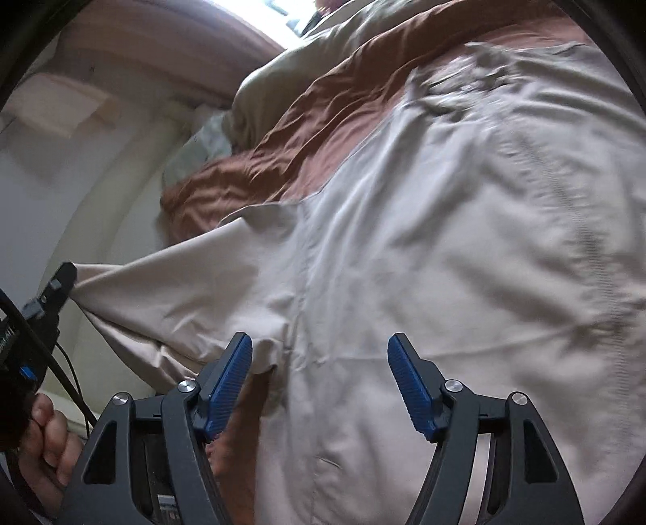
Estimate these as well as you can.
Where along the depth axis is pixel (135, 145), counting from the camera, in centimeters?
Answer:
approx. 88.0 cm
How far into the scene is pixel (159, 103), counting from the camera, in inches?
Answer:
approx. 39.0 in
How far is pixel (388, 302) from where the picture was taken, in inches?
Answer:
approx. 6.8 in
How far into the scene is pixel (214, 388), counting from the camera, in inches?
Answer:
approx. 2.9 in
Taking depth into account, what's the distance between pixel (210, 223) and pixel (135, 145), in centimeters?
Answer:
approx. 87.0 cm
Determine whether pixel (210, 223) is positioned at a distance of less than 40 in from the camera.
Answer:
yes
